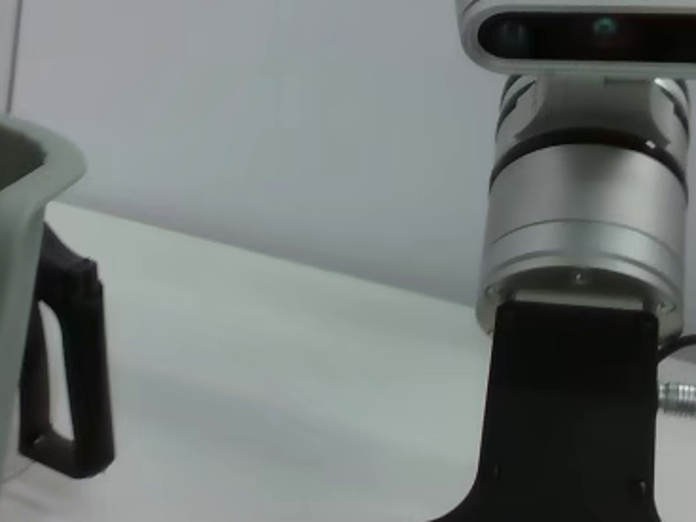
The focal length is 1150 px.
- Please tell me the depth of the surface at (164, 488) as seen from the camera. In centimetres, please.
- That's 50.5 cm.
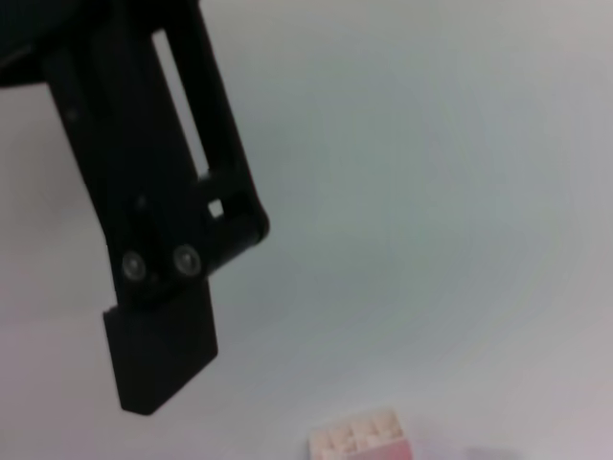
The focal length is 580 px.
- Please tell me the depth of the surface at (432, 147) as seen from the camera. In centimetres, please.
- That's 21.6 cm.
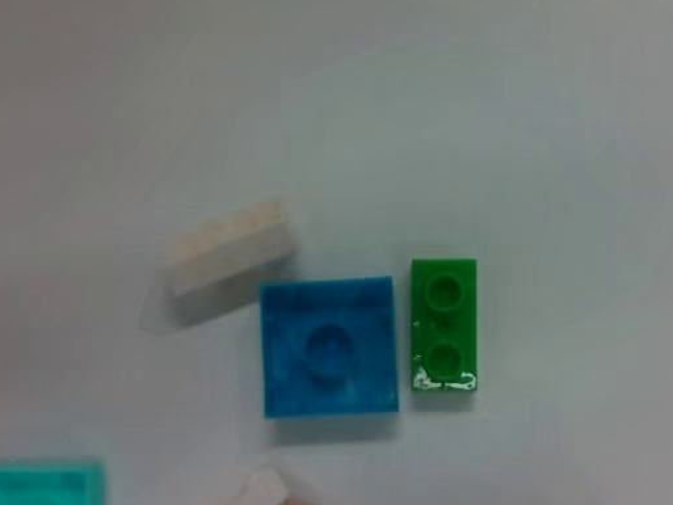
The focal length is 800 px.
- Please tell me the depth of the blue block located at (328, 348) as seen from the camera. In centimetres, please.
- That's 19.0 cm.
